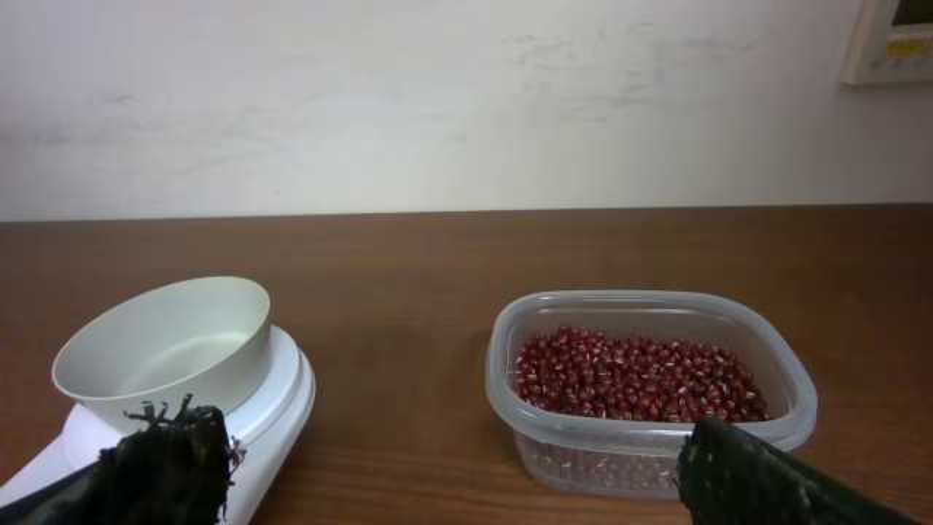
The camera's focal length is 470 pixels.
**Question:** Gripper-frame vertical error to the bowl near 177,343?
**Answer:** Down: 0.123 meters.

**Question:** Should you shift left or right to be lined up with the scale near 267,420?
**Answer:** Left.

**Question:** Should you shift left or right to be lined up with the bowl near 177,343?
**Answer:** Left.

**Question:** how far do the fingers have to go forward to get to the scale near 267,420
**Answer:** 0.148 meters.

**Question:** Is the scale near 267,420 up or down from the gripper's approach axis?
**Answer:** Down.

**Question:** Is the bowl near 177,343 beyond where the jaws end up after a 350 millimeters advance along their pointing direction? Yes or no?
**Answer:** No.

